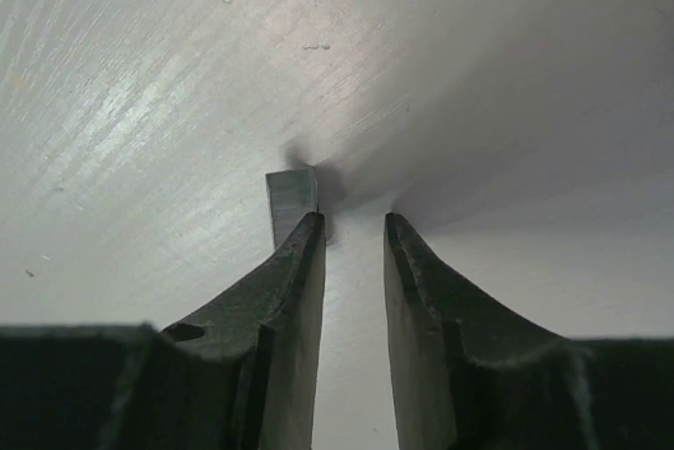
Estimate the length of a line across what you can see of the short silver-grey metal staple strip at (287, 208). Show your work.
True size ≈ 1.3 cm
Edge pixels: (270, 211), (317, 204)
Apparent size = sqrt((317 - 270)^2 + (211 - 204)^2) = 48 px
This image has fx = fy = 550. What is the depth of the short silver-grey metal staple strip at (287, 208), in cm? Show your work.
Distance from the camera = focal length * true size / apparent size = 550 * 1.3 / 48 = 14.9 cm
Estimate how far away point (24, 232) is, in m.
0.204
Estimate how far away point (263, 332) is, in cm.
7.3
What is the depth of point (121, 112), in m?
0.153
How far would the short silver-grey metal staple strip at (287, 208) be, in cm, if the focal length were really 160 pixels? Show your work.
Distance from the camera = focal length * true size / apparent size = 160 * 1.3 / 48 = 4.3 cm
